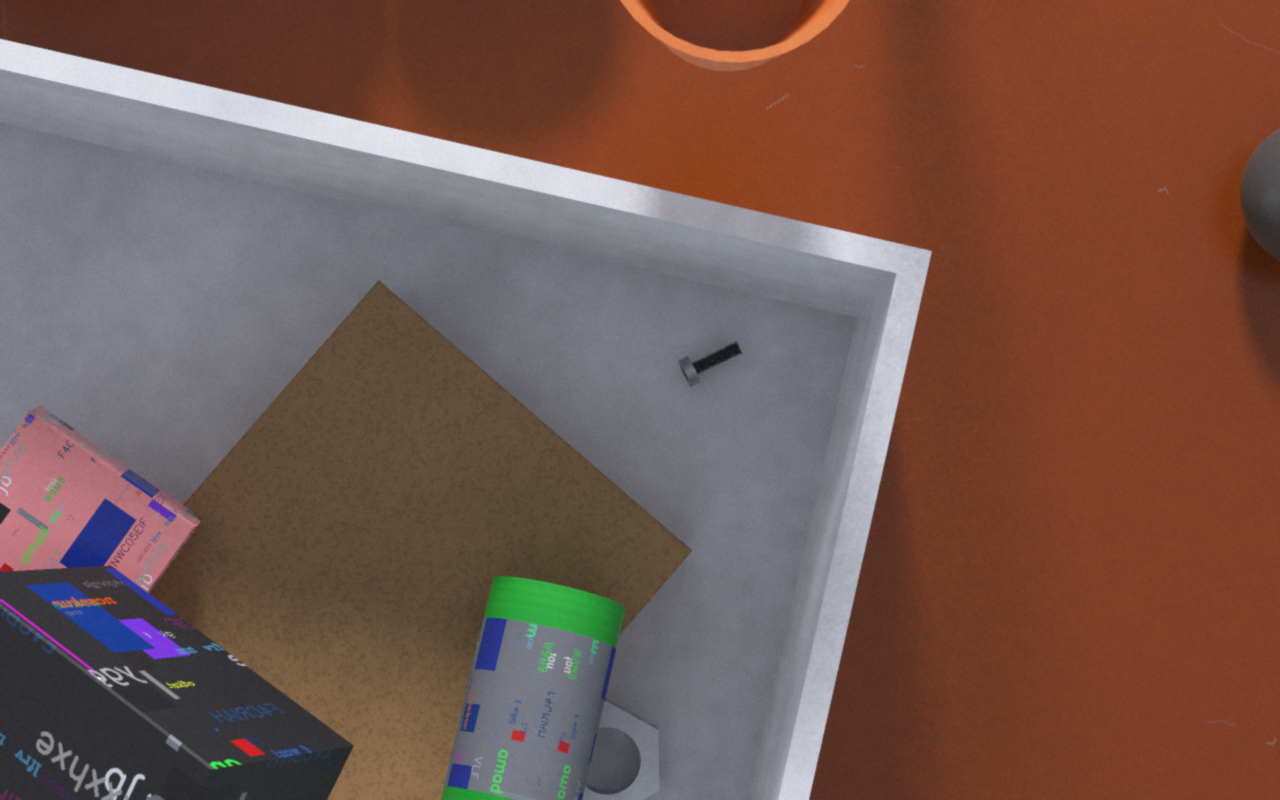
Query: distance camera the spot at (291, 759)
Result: around 89.5 cm
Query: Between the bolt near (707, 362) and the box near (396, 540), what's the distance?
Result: around 13.8 cm
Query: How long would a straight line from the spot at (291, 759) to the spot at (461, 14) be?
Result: around 32.3 cm
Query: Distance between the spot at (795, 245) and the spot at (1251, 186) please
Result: around 22.3 cm
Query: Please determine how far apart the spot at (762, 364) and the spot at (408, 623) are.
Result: around 17.0 cm
